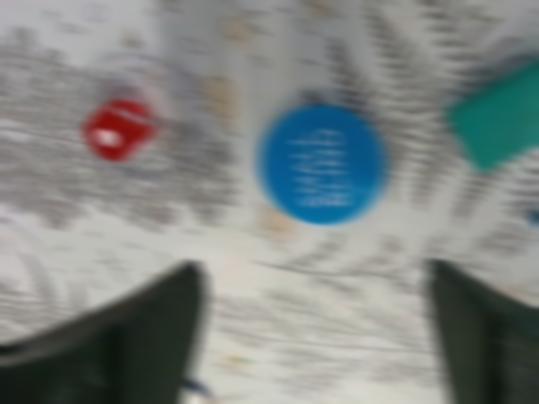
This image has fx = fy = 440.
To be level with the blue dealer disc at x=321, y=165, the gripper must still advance 4.7 cm.
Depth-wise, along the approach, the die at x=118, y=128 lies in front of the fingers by 4.6 cm.
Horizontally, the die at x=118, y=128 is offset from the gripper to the left.
